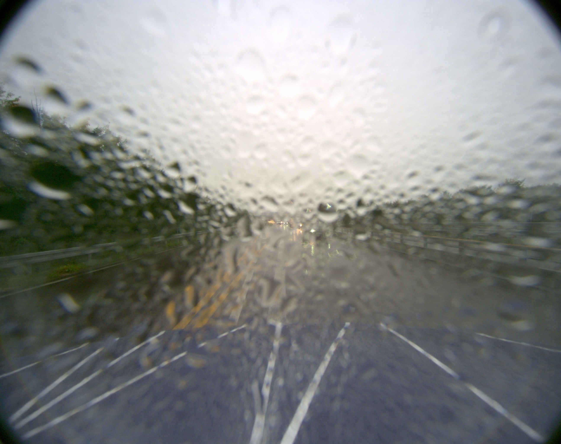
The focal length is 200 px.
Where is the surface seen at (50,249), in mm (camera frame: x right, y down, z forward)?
(-10832, 1191, 9236)

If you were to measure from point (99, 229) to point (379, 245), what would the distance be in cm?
1665

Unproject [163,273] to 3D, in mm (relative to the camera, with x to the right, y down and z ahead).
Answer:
(-4048, 1698, 6762)

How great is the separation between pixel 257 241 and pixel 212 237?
10445mm

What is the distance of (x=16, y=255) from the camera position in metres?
7.96

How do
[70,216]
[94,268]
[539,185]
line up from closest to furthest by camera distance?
1. [94,268]
2. [70,216]
3. [539,185]

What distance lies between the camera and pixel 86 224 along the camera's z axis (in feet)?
41.3

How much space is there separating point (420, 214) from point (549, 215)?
25746 mm

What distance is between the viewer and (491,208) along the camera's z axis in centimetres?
3632

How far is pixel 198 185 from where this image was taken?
32.6 meters

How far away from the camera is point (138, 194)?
16.4 m

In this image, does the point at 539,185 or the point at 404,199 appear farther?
the point at 404,199

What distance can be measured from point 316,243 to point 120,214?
15.1m

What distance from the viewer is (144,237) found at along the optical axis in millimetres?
16808

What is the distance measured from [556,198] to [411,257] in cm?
3810

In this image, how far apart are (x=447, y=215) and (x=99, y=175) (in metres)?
59.5

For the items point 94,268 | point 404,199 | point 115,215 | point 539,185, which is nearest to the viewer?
point 94,268

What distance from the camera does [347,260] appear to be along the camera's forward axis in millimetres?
8109

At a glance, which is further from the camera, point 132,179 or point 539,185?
point 539,185

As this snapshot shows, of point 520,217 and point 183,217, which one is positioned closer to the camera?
point 183,217

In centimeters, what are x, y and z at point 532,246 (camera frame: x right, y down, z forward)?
(1357, 122, 1067)

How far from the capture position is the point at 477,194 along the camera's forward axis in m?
38.7

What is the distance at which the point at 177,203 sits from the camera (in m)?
24.5
